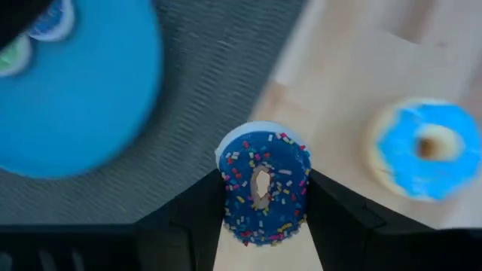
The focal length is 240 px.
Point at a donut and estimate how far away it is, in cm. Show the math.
Pixel: (261, 149)
Endpoints: (225, 188), (307, 177)
Size in pixels = sqrt((307 - 225)^2 + (188 - 177)^2) = 83 px
Real size ≈ 3.2 cm
Depth = focal length * real size / size in pixels = 240 * 3.2 / 83 = 9.3 cm
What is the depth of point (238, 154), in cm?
9.4
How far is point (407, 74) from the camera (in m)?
0.209
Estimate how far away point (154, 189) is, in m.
0.228
